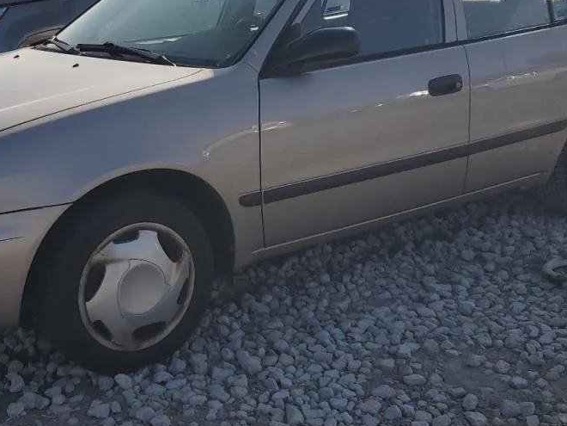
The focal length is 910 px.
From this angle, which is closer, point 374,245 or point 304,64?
point 304,64

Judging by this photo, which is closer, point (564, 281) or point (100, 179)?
point (100, 179)

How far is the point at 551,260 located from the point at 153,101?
2296 mm

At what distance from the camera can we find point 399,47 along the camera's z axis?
4.26 m

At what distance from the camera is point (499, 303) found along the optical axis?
4266 millimetres

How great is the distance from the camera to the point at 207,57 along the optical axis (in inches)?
150

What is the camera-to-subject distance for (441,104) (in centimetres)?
433

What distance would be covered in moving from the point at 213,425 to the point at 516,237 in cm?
246

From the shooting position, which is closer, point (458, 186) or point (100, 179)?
point (100, 179)

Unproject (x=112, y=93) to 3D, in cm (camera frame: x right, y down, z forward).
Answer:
(-66, -46, 347)

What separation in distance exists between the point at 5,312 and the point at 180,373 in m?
0.75

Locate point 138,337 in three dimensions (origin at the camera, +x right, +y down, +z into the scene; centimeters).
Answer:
(-56, 48, 353)

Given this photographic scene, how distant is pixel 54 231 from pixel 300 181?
1.11 meters

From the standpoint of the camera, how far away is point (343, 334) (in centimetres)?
394

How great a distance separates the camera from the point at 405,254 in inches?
190

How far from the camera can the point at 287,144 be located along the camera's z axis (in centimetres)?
378

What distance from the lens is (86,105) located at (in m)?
3.36

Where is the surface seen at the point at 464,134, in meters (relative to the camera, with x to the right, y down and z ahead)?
(0.87, -0.38, 4.48)

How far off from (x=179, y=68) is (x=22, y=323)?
1.20 m

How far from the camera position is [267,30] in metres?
3.84

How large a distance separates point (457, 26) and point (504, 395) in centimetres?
189
